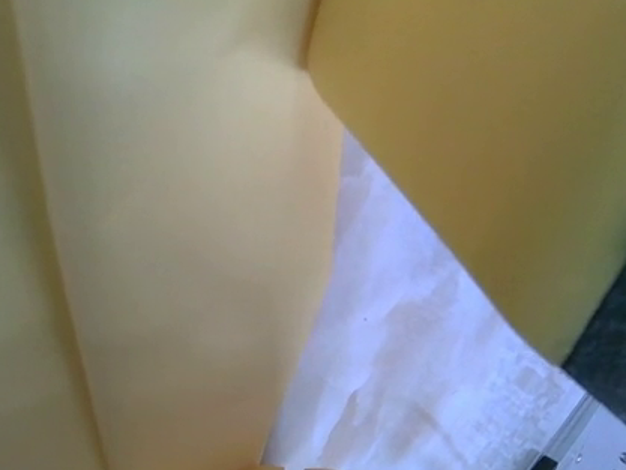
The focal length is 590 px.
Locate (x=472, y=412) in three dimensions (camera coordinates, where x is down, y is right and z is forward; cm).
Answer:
(5.6, 5.0, 18.4)

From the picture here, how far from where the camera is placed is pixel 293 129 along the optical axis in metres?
0.067

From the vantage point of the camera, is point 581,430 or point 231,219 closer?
point 231,219

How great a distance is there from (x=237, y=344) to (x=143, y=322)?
1.7 cm

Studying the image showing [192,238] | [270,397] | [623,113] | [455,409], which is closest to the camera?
[623,113]

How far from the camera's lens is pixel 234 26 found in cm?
5.5

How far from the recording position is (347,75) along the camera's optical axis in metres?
0.059

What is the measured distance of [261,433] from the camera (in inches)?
3.44

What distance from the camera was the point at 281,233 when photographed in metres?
0.073

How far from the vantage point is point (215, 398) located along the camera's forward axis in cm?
7.5

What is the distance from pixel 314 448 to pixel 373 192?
0.049 metres

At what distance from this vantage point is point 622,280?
0.133 feet

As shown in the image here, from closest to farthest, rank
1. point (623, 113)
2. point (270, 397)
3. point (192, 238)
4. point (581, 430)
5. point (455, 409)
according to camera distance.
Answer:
point (623, 113), point (192, 238), point (270, 397), point (455, 409), point (581, 430)

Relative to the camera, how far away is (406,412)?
13.5 centimetres

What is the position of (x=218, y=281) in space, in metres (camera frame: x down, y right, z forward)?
(0.005, -0.011, 0.067)

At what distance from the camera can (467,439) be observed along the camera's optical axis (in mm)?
196

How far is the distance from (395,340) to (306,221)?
0.047 m

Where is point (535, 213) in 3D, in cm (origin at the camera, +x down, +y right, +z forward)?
(-0.1, 1.6, 4.4)

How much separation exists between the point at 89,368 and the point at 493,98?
4.4 centimetres

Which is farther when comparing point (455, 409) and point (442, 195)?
point (455, 409)

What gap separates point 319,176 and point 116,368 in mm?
33

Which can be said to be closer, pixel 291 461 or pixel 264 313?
pixel 264 313
